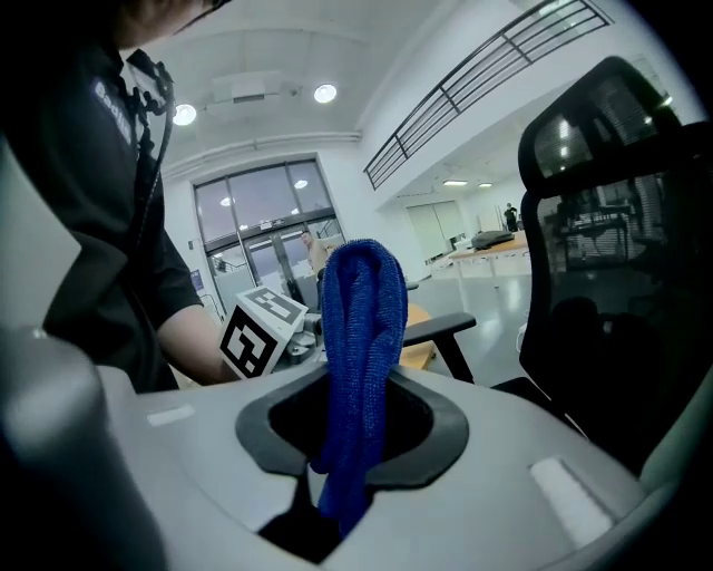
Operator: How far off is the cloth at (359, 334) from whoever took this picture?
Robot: ~0.3 ft
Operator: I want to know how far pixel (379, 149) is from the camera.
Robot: ~12.5 ft
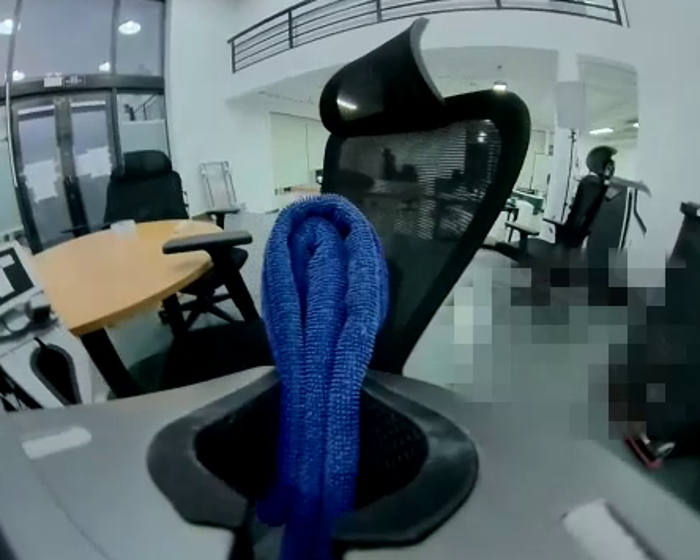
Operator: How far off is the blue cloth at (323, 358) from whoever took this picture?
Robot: ~0.3 ft
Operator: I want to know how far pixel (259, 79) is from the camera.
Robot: ~10.2 ft
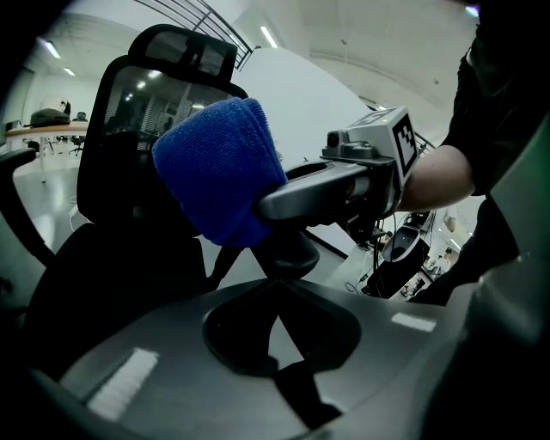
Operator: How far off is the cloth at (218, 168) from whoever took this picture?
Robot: ~0.3 ft
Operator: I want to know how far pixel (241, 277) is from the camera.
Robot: ~3.4 ft
